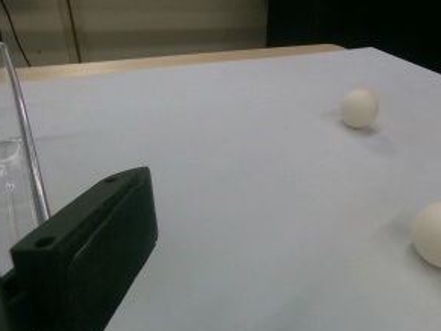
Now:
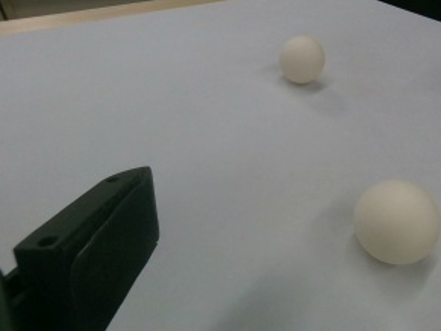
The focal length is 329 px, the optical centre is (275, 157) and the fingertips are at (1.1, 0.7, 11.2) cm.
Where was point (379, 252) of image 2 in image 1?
[433, 258]
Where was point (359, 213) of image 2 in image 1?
[416, 226]
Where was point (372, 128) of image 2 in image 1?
[421, 167]
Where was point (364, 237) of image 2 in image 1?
[420, 245]
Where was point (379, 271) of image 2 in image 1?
[432, 274]
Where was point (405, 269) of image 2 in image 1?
out of view
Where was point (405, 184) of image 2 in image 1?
out of view
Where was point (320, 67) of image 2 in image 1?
[374, 116]
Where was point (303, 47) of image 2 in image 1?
[363, 98]
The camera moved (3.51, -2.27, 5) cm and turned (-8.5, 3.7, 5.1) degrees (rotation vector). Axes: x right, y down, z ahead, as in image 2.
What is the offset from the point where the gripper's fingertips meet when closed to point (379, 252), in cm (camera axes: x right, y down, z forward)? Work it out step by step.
In image 1: (433, 258)
Lens distortion: small
Without the rotation = (433, 258) rotated by (8.5, -3.7, -5.1) degrees = (409, 192)
Shift in y = 192 - 252 = -60 px
Pixels from centre = 192 - 157 = 35 px
Depth = (focal length * move down - pixels from centre * move ahead) / shift = (329 * (-2.27) - 35 * 5) / (-60) = (-746.83 - 175) / (-60) = -921.83 / (-60) = 15.4 cm
Right of the camera = (x - centre x) * depth / focal length = (379 - 275) * 15.4 / 329 = 4.9 cm
Down from the camera = (y - centre y) * depth / focal length = (252 - 157) * 15.4 / 329 = 4.4 cm
Offset = (right, down, depth) - fingertips = (4.9, 4.4, 15.4) - (1.1, 0.7, 11.2) = (3.8, 3.7, 4.2) cm
Between the fingers? no
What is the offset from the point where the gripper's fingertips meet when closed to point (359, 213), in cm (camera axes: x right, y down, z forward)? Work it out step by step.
In image 1: (416, 226)
Lens distortion: small
Without the rotation = (416, 226) rotated by (8.5, -3.7, -5.1) degrees = (393, 164)
Shift in y = 164 - 213 = -49 px
Pixels from centre = 164 - 157 = 7 px
Depth = (focal length * move down - pixels from centre * move ahead) / shift = (329 * (-2.27) - 7 * 5) / (-49) = (-746.83 - 35) / (-49) = -781.83 / (-49) = 16.0 cm
Right of the camera = (x - centre x) * depth / focal length = (359 - 275) * 16.0 / 329 = 4.1 cm
Down from the camera = (y - centre y) * depth / focal length = (213 - 157) * 16.0 / 329 = 2.7 cm
Offset = (right, down, depth) - fingertips = (4.1, 2.7, 16.0) - (1.1, 0.7, 11.2) = (3.0, 2.0, 4.8) cm
Between the fingers? no
